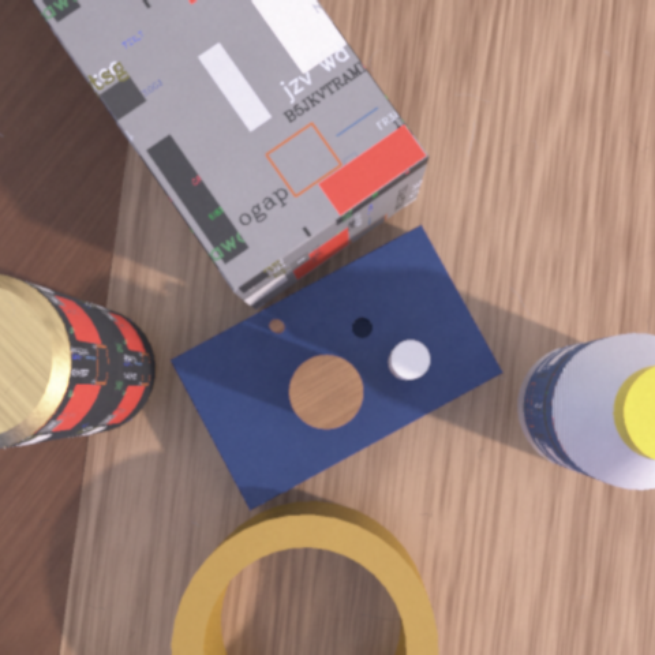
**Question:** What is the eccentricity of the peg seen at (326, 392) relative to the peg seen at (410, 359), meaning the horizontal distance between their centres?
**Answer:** About 0.033 meters.

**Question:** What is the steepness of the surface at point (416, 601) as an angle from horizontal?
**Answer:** About 0 degrees.

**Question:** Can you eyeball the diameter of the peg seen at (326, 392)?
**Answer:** About 0.026 meters.

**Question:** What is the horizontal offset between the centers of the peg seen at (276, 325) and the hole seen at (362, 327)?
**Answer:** About 0.034 meters.

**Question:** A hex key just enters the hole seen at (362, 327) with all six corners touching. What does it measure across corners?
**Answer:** About 0.008 meters.

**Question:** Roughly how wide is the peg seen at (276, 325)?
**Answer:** About 0.005 meters.

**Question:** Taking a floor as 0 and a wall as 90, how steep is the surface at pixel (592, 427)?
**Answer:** About 62 degrees.

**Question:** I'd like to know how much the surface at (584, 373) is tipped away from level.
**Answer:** About 62 degrees.

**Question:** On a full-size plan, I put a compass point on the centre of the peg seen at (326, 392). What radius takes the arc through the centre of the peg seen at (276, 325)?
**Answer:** About 0.033 meters.

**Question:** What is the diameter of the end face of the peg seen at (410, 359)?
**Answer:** About 0.014 meters.

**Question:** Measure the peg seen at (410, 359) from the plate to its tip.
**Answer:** About 0.033 meters.

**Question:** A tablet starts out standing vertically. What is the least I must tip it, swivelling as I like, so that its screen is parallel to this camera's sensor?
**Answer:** About 86 degrees.

